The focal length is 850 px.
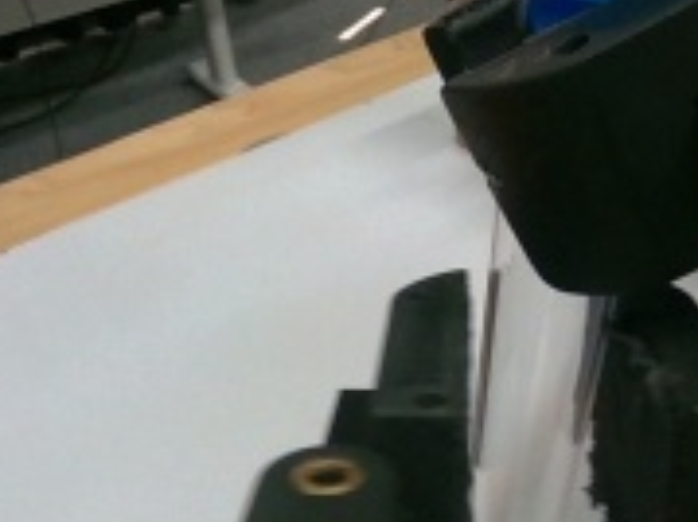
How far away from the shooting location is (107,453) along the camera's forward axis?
0.289 m

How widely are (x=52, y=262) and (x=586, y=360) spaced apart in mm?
334

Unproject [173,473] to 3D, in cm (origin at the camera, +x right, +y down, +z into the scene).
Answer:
(-5.6, 6.9, 27.9)

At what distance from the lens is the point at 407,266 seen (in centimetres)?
35.3

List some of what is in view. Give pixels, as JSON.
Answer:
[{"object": "clear test tube", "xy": [528, 434]}]

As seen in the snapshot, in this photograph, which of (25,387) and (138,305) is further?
(138,305)

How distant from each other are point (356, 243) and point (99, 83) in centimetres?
182.4

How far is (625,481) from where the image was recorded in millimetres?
82

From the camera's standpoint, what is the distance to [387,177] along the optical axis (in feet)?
1.351

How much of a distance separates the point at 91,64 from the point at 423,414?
7.196 ft

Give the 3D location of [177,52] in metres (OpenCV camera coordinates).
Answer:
(-0.405, -0.501, 2.157)

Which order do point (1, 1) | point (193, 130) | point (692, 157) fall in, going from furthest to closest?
point (1, 1) → point (193, 130) → point (692, 157)

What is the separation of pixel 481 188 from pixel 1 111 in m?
1.797

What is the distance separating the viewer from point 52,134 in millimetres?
1872

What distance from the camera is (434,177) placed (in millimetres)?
407

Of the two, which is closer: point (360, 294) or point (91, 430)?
point (91, 430)

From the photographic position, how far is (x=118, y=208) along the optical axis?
41.2cm

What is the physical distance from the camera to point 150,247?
1.260ft
